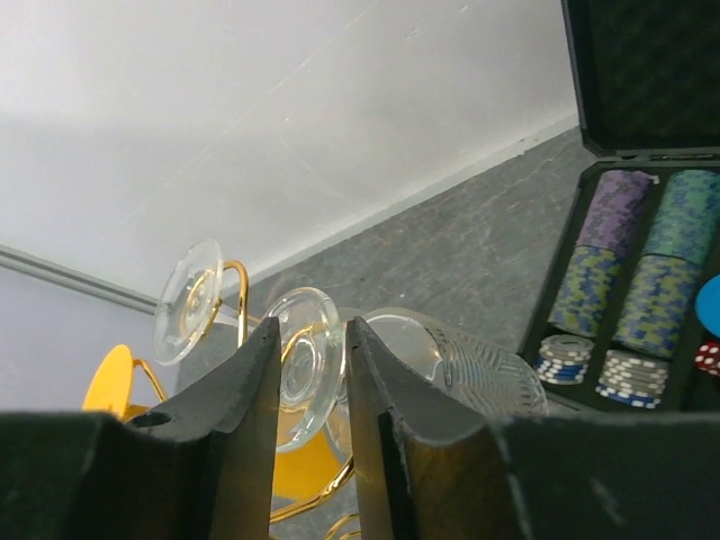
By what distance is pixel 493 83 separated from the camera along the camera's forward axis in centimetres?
52.6

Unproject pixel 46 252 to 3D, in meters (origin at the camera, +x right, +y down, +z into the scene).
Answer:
(-0.568, -0.032, 0.831)

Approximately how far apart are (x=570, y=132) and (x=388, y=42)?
0.216 metres

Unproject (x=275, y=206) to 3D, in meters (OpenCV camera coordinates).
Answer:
(-0.128, -0.095, 0.718)

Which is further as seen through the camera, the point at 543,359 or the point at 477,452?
the point at 543,359

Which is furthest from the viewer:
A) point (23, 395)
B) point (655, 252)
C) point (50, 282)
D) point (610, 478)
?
point (50, 282)

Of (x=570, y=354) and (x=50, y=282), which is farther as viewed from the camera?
(x=50, y=282)

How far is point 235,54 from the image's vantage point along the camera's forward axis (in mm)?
489

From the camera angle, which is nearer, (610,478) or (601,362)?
(610,478)

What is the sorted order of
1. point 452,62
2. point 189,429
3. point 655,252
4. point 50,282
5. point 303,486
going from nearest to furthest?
point 189,429 → point 303,486 → point 655,252 → point 452,62 → point 50,282

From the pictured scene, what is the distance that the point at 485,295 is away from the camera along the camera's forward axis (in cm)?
53.2

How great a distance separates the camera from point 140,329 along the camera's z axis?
38.79 inches

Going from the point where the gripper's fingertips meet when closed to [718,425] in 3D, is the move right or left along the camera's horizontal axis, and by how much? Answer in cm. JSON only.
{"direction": "right", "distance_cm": 4.0}

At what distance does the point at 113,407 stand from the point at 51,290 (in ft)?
2.453

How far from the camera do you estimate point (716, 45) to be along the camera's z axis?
35.5cm

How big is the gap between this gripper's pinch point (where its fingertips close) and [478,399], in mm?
73

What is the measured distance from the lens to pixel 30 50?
0.476 metres

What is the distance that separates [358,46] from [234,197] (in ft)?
0.991

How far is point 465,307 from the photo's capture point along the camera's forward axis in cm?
54.3

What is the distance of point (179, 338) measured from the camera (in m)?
0.238

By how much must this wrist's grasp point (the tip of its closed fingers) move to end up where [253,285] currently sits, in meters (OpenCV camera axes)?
(-0.178, 0.010, 0.714)

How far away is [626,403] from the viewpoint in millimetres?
356

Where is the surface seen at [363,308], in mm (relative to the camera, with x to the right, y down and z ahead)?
(3, 51, 649)

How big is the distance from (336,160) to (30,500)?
62.1 centimetres

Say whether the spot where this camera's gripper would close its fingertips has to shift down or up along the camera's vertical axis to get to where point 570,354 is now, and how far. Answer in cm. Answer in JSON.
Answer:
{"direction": "down", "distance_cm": 4.9}

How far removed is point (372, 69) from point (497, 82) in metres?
0.132

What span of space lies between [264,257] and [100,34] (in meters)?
0.441
